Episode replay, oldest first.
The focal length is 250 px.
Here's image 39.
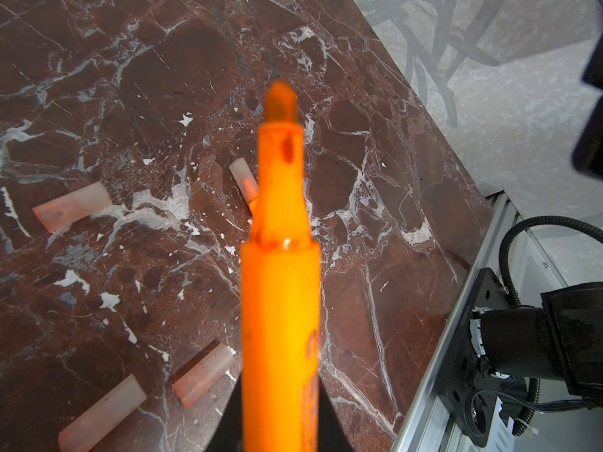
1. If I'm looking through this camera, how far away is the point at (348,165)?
303 mm
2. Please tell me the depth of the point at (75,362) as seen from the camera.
129 mm
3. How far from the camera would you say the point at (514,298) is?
372 mm
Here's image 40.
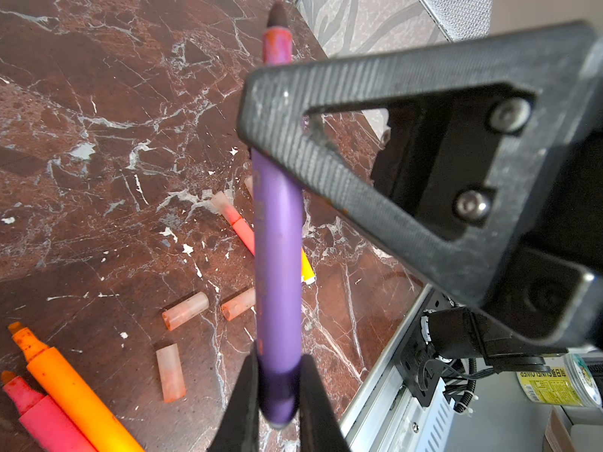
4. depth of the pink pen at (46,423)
137 mm
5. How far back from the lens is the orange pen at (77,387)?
151 mm
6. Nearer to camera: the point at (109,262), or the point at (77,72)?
the point at (109,262)
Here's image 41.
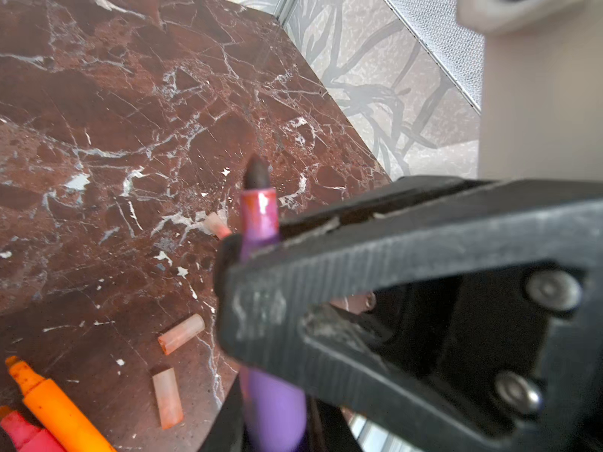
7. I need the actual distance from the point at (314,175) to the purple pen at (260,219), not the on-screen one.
403 mm
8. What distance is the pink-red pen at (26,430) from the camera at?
139 mm
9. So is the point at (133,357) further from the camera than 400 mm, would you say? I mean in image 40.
no
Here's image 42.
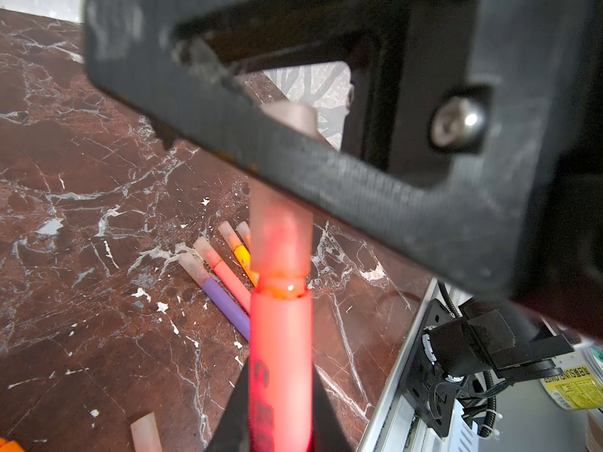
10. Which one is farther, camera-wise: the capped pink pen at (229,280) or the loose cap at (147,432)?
the capped pink pen
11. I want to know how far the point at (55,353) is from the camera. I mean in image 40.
152 mm
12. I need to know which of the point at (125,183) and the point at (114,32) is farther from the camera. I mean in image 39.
the point at (114,32)
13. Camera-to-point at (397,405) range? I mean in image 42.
311 mm
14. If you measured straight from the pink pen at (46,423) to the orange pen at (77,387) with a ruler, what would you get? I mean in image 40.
19 mm
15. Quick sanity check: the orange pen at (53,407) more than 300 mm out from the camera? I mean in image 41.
no
